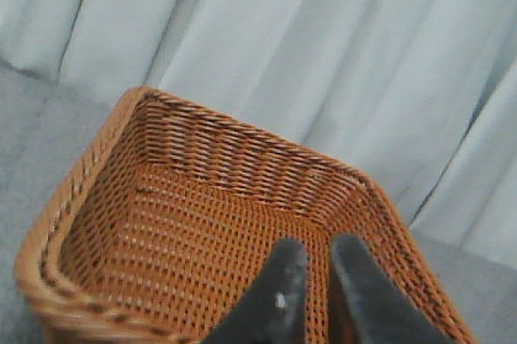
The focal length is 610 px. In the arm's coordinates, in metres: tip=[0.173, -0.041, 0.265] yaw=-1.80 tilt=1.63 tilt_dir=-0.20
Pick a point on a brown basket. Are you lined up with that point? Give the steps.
Brown basket: pixel (161, 226)
Where the gripper would land if lowered straight down: (314, 309)
Error right in the image ≈ -0.040 m
Error up in the image ≈ 0.296 m
Image right, in the arm's axes = (cos(yaw), sin(yaw)) = (cos(-1.80), sin(-1.80)) = (-0.227, -0.974)
Image up, in the arm's axes = (-sin(yaw), cos(yaw)) = (0.974, -0.227)
Move = error right × image right + error up × image up = -0.040 × (-0.227, -0.974) + 0.296 × (0.974, -0.227) = (0.297, -0.028) m
New position = tip + move = (0.173, -0.041) + (0.297, -0.028) = (0.470, -0.069) m
Distance to move = √(0.297² + (-0.028)²) = 0.298 m
Lined up (within 0.02 m)? 0.298 ≥ 0.02, so no
